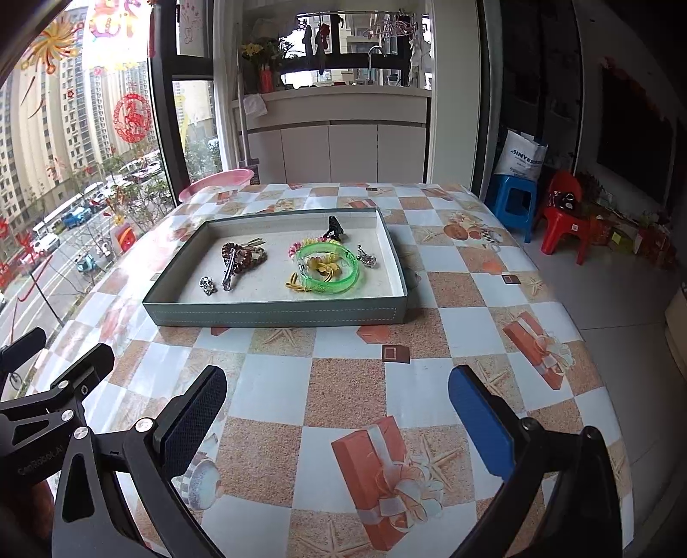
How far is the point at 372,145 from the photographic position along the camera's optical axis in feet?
4.51

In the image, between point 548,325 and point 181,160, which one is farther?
point 181,160

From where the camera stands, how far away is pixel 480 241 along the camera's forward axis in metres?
0.37

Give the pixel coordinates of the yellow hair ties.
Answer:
(301,283)

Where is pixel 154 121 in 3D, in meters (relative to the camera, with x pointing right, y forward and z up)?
(-0.892, 0.855, 0.842)

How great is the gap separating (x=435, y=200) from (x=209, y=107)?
159.5 cm

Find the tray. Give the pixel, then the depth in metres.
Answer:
(275,311), 0.243 metres

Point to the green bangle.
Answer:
(329, 268)

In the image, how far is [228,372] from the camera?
220 mm

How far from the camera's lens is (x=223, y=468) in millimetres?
151

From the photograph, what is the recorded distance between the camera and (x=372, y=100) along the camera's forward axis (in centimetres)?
117.6

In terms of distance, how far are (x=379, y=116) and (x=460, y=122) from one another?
0.46 m

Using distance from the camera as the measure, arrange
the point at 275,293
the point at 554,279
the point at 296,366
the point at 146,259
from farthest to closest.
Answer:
the point at 554,279 → the point at 146,259 → the point at 275,293 → the point at 296,366

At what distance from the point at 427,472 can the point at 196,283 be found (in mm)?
336

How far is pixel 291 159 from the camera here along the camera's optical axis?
1473 millimetres

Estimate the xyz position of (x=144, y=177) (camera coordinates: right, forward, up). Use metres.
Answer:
(-0.891, 0.901, 0.536)

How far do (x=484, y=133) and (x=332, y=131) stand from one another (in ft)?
2.88

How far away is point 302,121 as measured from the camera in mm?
1295

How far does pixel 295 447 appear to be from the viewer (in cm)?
16.8

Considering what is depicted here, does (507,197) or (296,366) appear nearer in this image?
(296,366)
